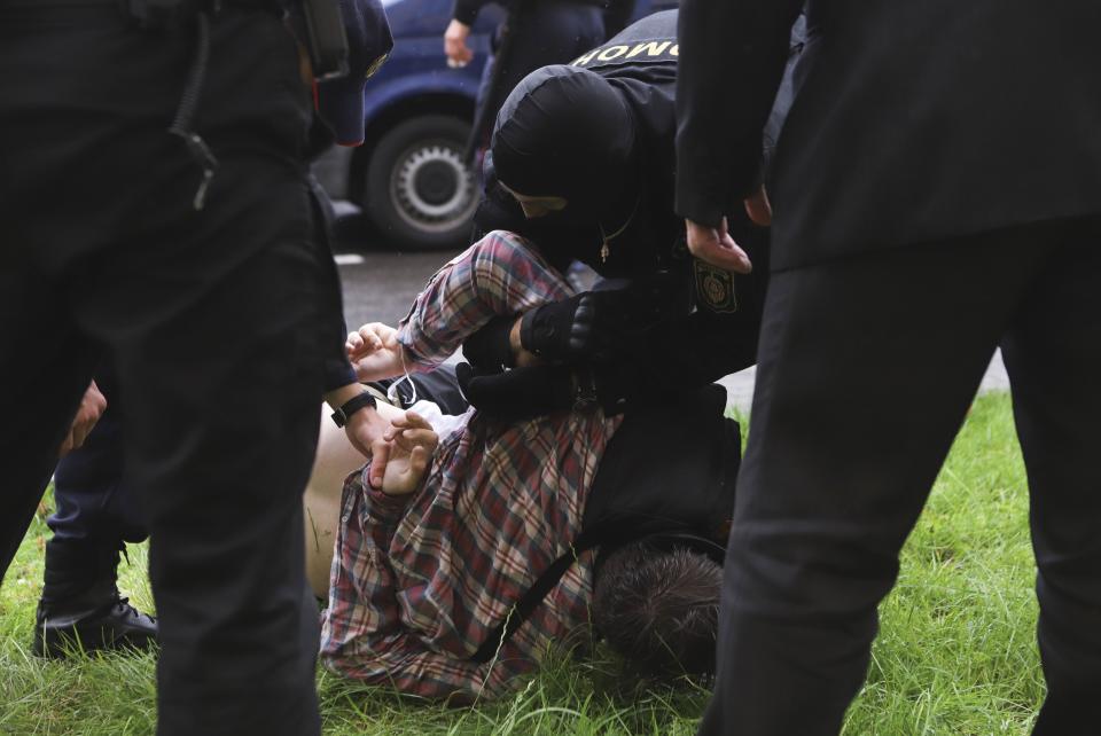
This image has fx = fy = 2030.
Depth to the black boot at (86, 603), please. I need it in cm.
About 370.1 centimetres.
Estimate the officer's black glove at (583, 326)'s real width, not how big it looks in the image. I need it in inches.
About 4.5 inches.
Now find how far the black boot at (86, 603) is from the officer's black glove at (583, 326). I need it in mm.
About 1067 millimetres.
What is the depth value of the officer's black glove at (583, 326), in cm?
About 343.4 centimetres.
